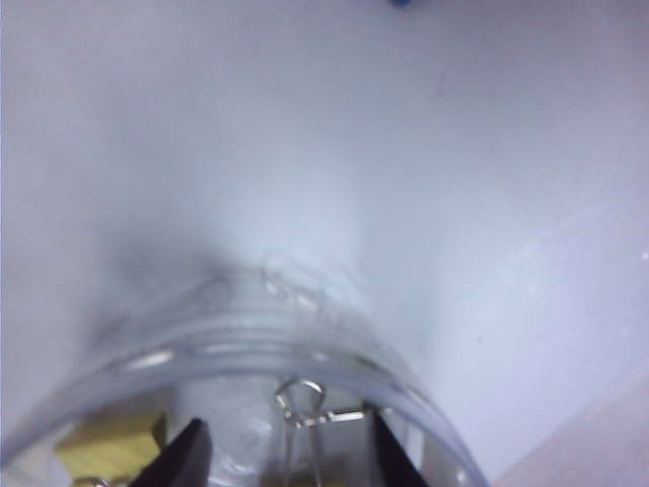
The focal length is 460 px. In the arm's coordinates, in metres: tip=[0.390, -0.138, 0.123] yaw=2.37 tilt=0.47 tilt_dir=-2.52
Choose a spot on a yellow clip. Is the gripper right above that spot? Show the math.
Yellow clip: at (102, 441)
Going straight down, the gripper lands at: (289, 373)
Offset right in the image ≈ -0.043 m
Offset up in the image ≈ -0.011 m
Image right, in the arm's axes = (cos(yaw), sin(yaw)) = (cos(2.37), sin(2.37)) = (-0.717, 0.697)
Image up, in the arm's axes = (-sin(yaw), cos(yaw)) = (-0.697, -0.717)
Move = offset right * image right + offset up * image up = -0.043 * (-0.717, 0.697) + (-0.011) * (-0.697, -0.717) = (0.038, -0.022) m
Target = tip + move = (0.390, -0.138) + (0.038, -0.022) = (0.428, -0.160) m
Distance to move = sqrt(0.038^2 + (-0.022)^2) = 0.044 m
Lined up (within 0.02 m)? 0.044 >= 0.02, so no
